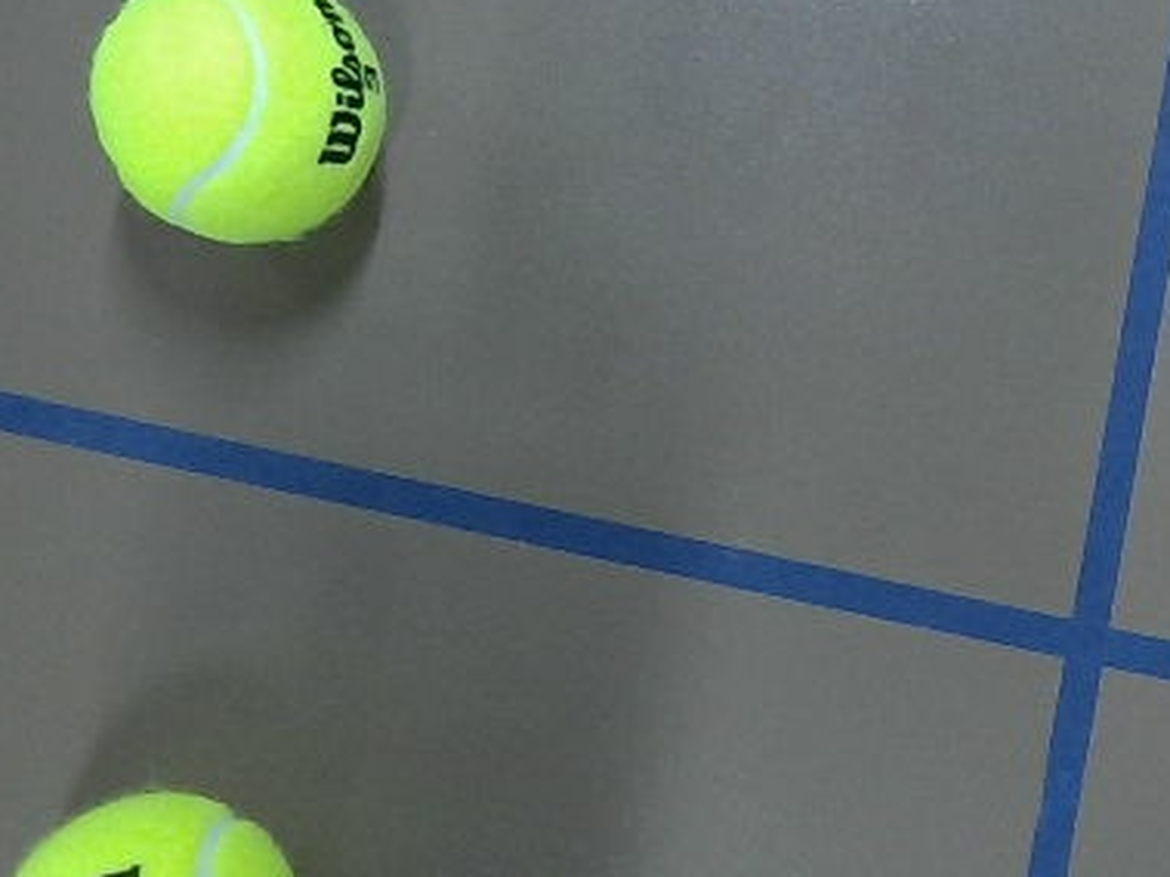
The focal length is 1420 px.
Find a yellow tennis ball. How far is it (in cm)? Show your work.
Pixel: (236, 78)
Endpoints: (107, 35), (369, 166)
Apparent size = √((369 - 107)² + (166 - 35)²) = 293 px
True size ≈ 6.6 cm
Distance from the camera = focal length × true size / apparent size = 1420 × 6.6 / 293 = 32.0 cm
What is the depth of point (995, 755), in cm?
36.5
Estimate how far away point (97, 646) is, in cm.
36.4
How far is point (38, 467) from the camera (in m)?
0.371
